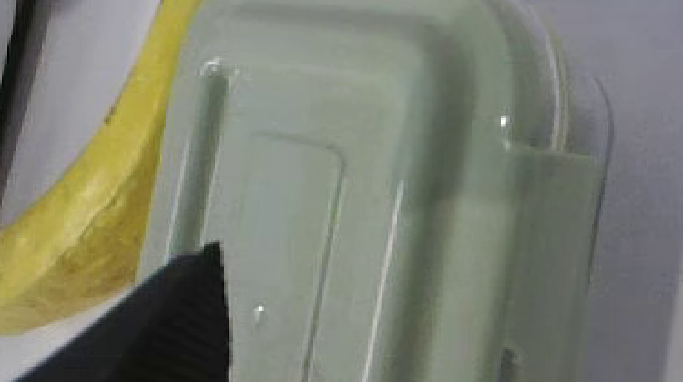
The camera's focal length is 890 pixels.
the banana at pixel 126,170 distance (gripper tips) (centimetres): 16.5
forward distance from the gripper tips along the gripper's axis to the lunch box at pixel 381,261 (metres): 0.030
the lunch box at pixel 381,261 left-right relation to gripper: left
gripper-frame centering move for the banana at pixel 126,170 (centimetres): left 9.4 / down 4.5
